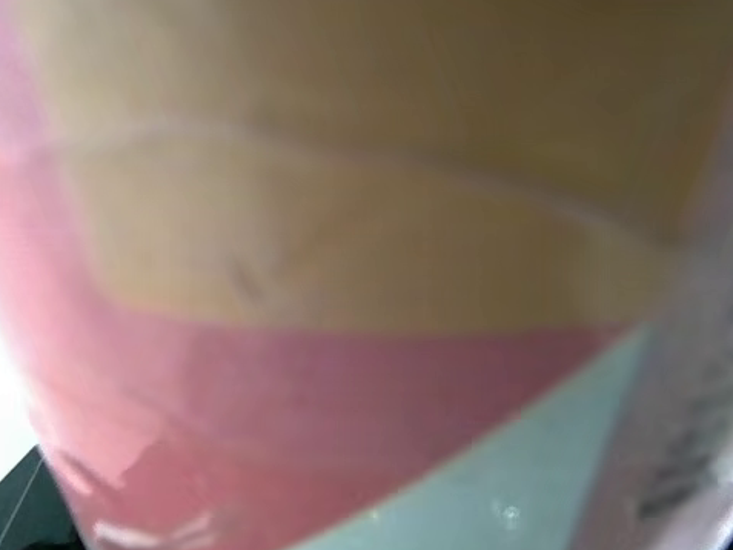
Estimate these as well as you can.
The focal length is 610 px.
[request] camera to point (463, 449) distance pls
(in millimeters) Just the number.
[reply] 53
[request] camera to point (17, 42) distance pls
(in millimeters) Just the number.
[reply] 64
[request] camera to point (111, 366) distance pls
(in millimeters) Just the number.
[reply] 57
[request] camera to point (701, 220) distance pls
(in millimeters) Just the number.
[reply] 96
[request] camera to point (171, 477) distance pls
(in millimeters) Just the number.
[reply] 56
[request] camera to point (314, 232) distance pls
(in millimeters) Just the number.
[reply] 51
